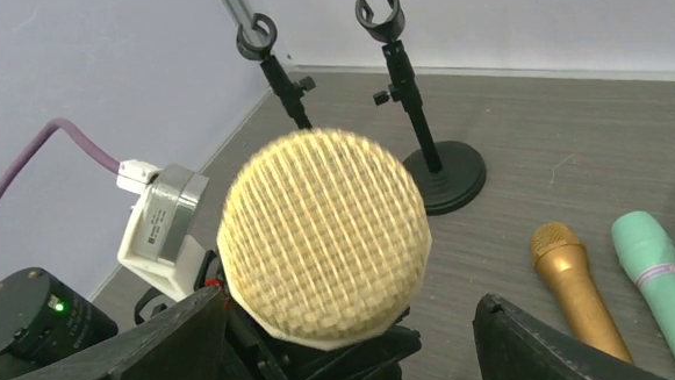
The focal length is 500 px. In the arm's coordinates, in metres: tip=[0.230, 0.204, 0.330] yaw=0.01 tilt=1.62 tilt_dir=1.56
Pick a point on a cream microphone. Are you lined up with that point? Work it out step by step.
Cream microphone: at (324, 236)
Where the gripper would land if lowered vertically: (347, 302)
Gap right in the picture ~ 0.012 m (as if seen from straight overhead; perspective puts the point's pixel left of the landing spot)
Gap up in the picture ~ -0.014 m (as if seen from straight overhead; perspective puts the point's pixel above the landing spot)
Picture right, in the arm's axes = (cos(yaw), sin(yaw)) = (cos(0.01), sin(0.01)) = (1.000, 0.010)
Picture up, in the arm's axes = (-sin(yaw), cos(yaw)) = (-0.010, 1.000)
Move = gap right * picture right + gap up * picture up = 0.012 * (1.000, 0.010) + (-0.014) * (-0.010, 1.000) = (0.012, -0.014) m
Goal = tip + move = (0.230, 0.204) + (0.012, -0.014) = (0.242, 0.190) m
Distance to move = sqrt(0.012**2 + (-0.014)**2) = 0.018 m
Lined up (within 0.02 m)? 0.018 < 0.02, so yes
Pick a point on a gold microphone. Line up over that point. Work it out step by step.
Gold microphone: at (560, 259)
Where the gripper would land if lowered vertically: (347, 302)
Gap right in the picture ~ 0.095 m
Gap up in the picture ~ 0.202 m
Picture right, in the arm's axes = (cos(yaw), sin(yaw)) = (cos(0.01), sin(0.01)) = (1.000, 0.010)
Picture up, in the arm's axes = (-sin(yaw), cos(yaw)) = (-0.010, 1.000)
Move = gap right * picture right + gap up * picture up = 0.095 * (1.000, 0.010) + 0.202 * (-0.010, 1.000) = (0.093, 0.203) m
Goal = tip + move = (0.230, 0.204) + (0.093, 0.203) = (0.323, 0.407) m
Distance to move = sqrt(0.093**2 + 0.203**2) = 0.223 m
Lined up before the move (within 0.02 m)? 0.223 >= 0.02, so no
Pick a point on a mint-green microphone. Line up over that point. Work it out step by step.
Mint-green microphone: at (641, 242)
Where the gripper would land if lowered vertically: (347, 302)
Gap right in the picture ~ 0.162 m
Gap up in the picture ~ 0.200 m
Picture right, in the arm's axes = (cos(yaw), sin(yaw)) = (cos(0.01), sin(0.01)) = (1.000, 0.010)
Picture up, in the arm's axes = (-sin(yaw), cos(yaw)) = (-0.010, 1.000)
Move = gap right * picture right + gap up * picture up = 0.162 * (1.000, 0.010) + 0.200 * (-0.010, 1.000) = (0.160, 0.202) m
Goal = tip + move = (0.230, 0.204) + (0.160, 0.202) = (0.390, 0.406) m
Distance to move = sqrt(0.160**2 + 0.202**2) = 0.258 m
Lined up before the move (within 0.02 m)? 0.258 >= 0.02, so no
